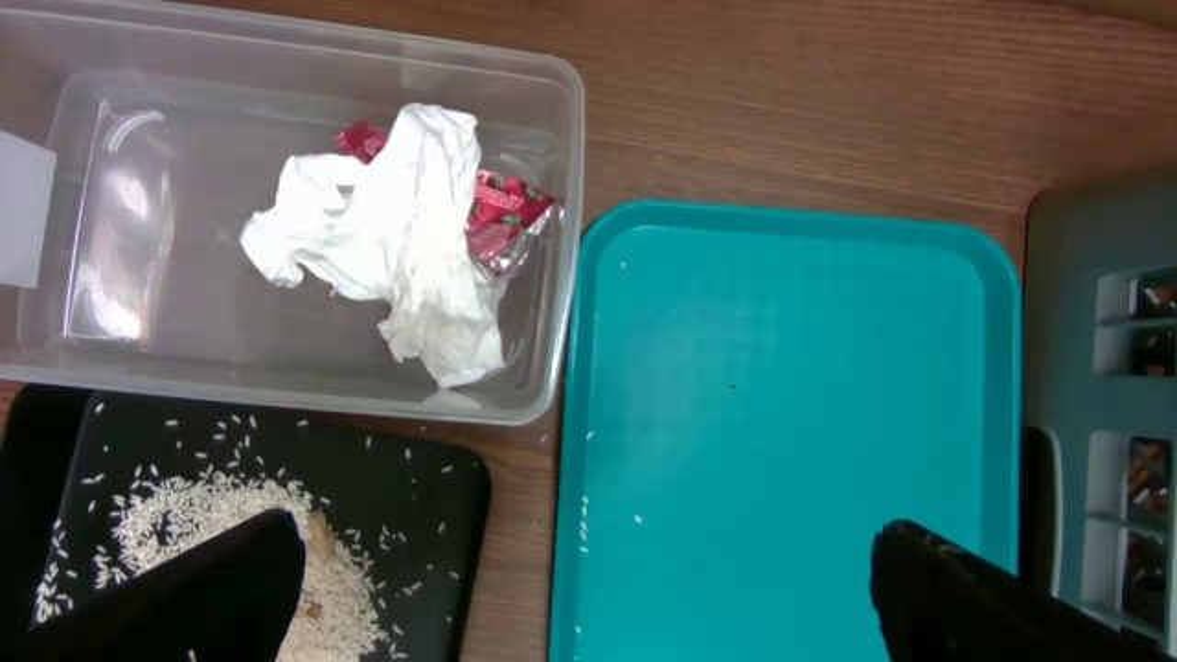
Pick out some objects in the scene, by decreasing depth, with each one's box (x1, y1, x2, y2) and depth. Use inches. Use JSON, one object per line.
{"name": "teal plastic tray", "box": [550, 202, 1021, 662], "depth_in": 15.7}
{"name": "clear plastic container", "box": [0, 0, 583, 425], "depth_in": 15.0}
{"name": "black tray", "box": [44, 394, 491, 660], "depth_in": 14.8}
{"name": "red candy wrapper", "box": [337, 121, 563, 278], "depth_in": 14.3}
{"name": "white crumpled tissue", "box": [241, 103, 506, 388], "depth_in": 13.6}

